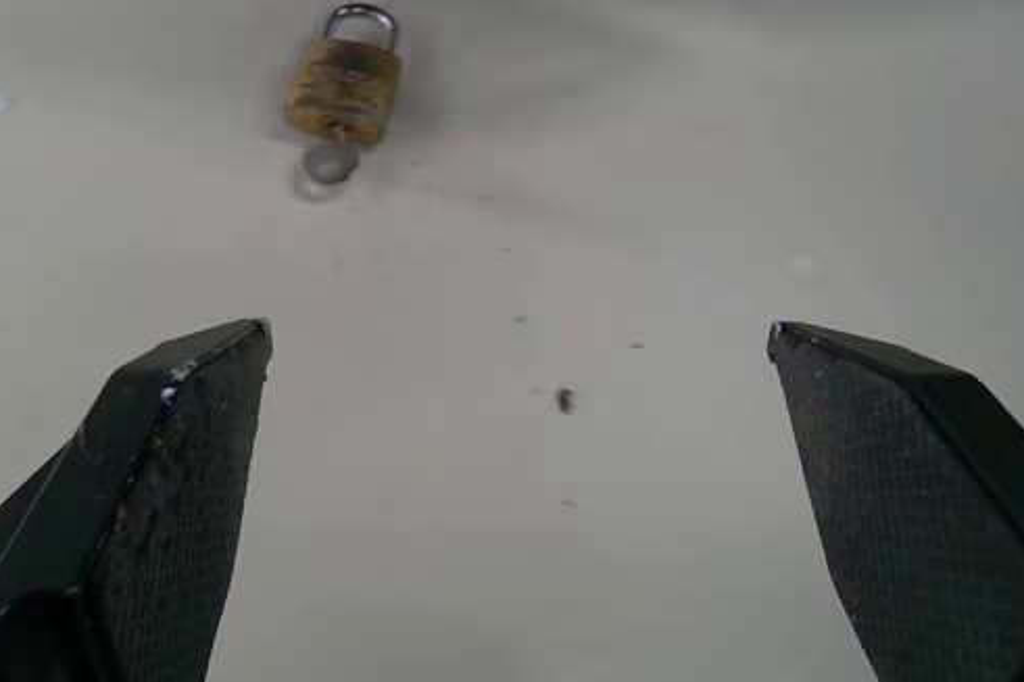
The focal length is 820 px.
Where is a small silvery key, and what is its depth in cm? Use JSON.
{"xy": [328, 163], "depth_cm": 17.8}
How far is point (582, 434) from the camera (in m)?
0.153
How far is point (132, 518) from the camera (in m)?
0.064
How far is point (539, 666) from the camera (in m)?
0.121
